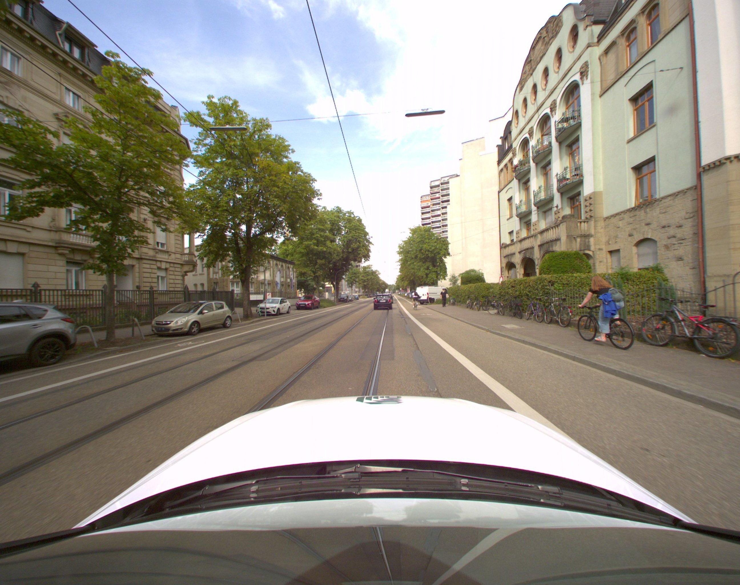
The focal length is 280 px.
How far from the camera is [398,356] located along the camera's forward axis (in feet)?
21.9

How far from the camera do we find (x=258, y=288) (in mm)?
40852

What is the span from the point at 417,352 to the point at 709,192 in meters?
13.1

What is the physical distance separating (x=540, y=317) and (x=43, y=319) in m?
16.2

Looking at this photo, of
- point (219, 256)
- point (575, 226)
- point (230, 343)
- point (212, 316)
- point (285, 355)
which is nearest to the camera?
point (285, 355)

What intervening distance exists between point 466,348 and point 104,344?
38.2ft

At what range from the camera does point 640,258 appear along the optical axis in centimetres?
1382

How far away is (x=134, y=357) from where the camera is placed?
7865mm

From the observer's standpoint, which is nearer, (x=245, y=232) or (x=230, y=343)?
(x=230, y=343)

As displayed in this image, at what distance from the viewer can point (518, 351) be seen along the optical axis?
22.5 feet

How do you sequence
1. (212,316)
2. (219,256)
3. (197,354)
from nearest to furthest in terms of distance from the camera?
(197,354) → (212,316) → (219,256)

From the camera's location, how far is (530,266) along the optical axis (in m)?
23.8

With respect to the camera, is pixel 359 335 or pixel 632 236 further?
pixel 632 236

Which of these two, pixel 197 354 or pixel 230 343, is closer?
pixel 197 354

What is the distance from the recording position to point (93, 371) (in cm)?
636

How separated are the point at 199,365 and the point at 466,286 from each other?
21532 mm

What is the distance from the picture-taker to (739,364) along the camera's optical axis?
477 cm

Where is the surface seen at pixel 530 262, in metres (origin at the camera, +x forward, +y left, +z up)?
(23.42, -13.17, 2.38)

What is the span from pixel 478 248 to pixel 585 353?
41.0 meters

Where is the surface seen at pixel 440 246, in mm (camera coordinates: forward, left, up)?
(43351, -10243, 6907)

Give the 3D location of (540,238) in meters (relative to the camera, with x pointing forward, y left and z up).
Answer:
(18.99, -11.31, 3.57)

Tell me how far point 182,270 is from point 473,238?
39325 millimetres

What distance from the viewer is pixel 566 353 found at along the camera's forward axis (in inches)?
243
